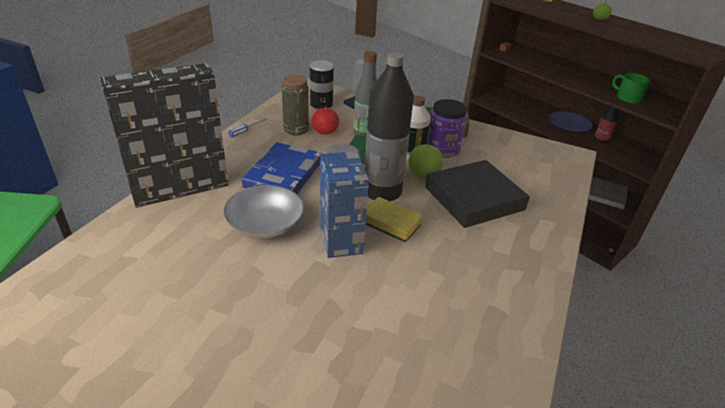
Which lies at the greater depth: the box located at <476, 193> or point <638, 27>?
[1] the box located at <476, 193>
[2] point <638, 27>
[2]
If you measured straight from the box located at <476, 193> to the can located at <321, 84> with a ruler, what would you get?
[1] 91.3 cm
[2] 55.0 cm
[2]
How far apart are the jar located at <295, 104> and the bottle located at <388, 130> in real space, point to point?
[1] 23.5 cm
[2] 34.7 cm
[2]
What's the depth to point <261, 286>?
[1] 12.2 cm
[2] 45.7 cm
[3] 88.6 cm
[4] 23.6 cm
[3]
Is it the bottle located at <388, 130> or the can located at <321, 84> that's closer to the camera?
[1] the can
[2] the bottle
[2]
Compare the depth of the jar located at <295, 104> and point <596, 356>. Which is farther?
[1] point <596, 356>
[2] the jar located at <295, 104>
[1]
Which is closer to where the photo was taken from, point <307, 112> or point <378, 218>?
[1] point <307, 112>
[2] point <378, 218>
[2]
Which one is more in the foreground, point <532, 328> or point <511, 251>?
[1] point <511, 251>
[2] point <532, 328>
[2]
